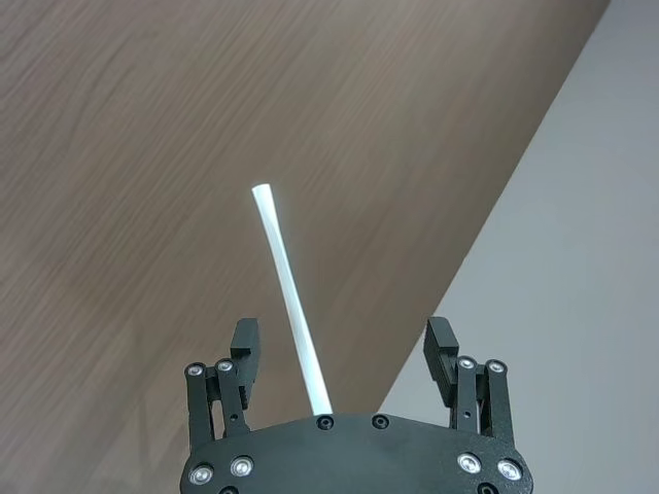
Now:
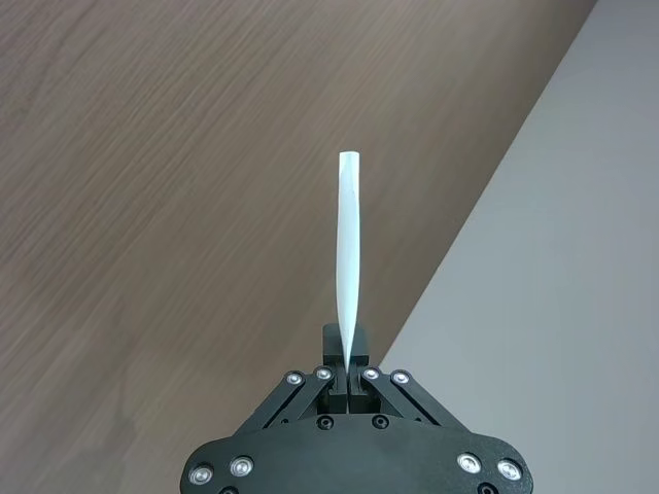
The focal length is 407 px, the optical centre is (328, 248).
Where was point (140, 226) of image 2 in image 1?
[169, 237]
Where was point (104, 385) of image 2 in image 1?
[145, 379]
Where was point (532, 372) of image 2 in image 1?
[558, 363]
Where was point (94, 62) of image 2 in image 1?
[122, 97]
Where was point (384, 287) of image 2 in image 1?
[406, 283]
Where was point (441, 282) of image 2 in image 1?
[464, 276]
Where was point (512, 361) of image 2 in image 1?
[537, 353]
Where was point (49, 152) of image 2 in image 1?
[89, 178]
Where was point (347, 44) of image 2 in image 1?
[354, 55]
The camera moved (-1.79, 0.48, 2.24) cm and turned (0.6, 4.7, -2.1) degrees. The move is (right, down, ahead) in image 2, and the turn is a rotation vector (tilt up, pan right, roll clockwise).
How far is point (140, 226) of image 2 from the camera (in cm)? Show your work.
Same point in image 1: (169, 237)
Lens distortion: small
With the camera's turn undone = (169, 237) rotated by (-0.6, -4.7, 2.1) degrees = (130, 234)
Parallax in x = 130 - 140 = -10 px
Pixels from centre = 130 - 328 = -198 px
Depth = (focal length * move right - pixels from centre * move ahead) / parallax = (407 * (-1.79) - (-198) * 2.24) / (-10) = (-728.53 - (-443.52)) / (-10) = -285.01 / (-10) = 28.5 cm
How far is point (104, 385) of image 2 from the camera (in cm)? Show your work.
Same point in image 1: (145, 379)
Lens distortion: small
With the camera's turn undone = (145, 379) rotated by (-0.6, -4.7, 2.1) degrees = (97, 382)
Parallax in x = 97 - 104 = -7 px, too small to triangulate
Depth ~ 31.1 cm
